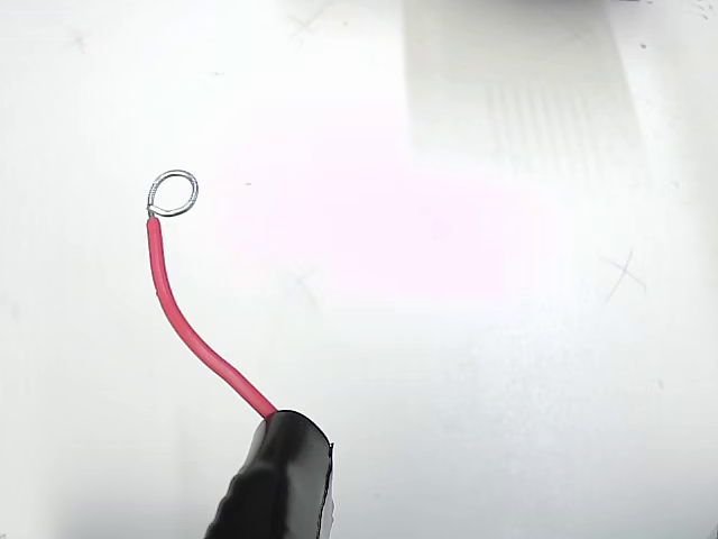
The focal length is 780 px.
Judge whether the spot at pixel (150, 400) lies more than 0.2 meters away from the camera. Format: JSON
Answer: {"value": true}
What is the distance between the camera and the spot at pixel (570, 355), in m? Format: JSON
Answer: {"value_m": 0.247}
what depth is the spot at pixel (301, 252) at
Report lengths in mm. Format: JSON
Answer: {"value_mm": 265}
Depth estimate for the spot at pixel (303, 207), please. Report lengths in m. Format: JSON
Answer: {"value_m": 0.272}
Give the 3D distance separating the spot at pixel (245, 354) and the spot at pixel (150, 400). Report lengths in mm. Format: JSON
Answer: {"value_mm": 36}
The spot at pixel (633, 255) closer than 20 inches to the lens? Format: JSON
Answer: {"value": true}
